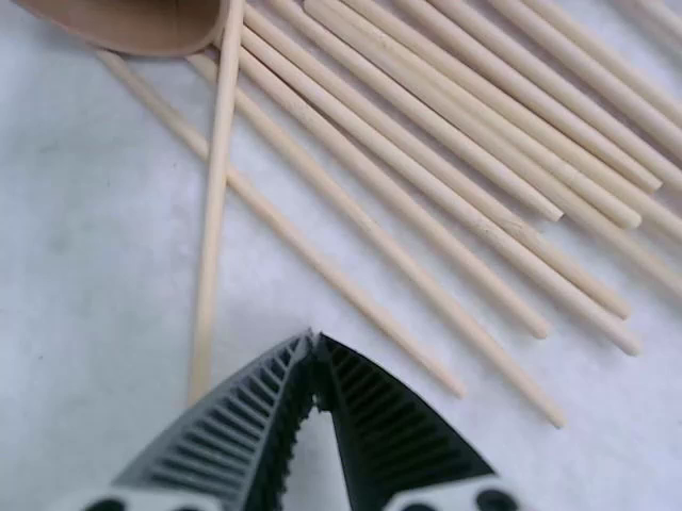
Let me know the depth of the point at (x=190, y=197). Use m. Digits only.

0.152

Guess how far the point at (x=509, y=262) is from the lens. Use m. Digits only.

0.134

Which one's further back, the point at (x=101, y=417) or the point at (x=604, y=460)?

point at (x=101, y=417)

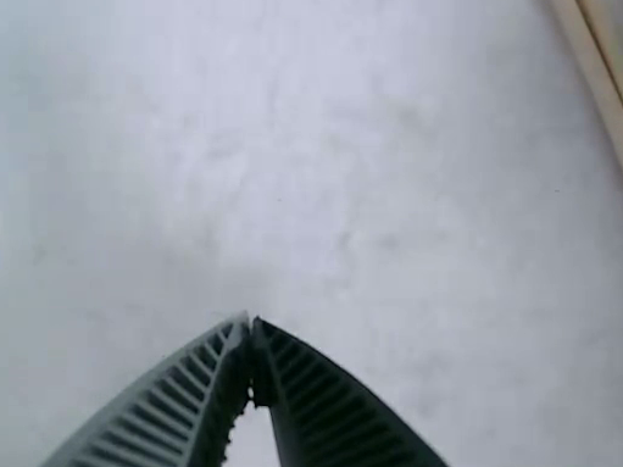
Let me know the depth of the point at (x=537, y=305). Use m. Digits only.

0.158

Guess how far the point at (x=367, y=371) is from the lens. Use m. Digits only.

0.160

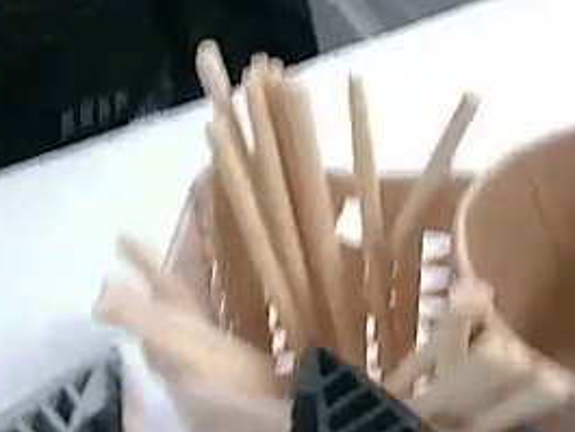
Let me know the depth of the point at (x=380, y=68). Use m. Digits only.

0.504

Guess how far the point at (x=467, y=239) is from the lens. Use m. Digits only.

0.221

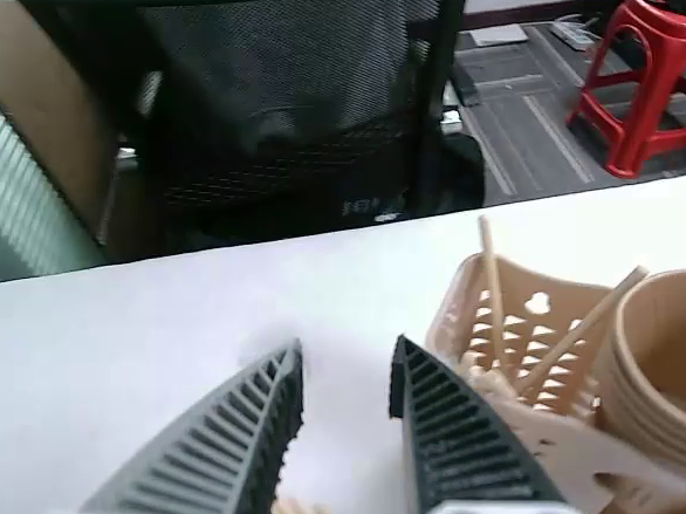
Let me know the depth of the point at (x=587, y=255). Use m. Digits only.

0.462

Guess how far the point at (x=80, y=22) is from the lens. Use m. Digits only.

0.568

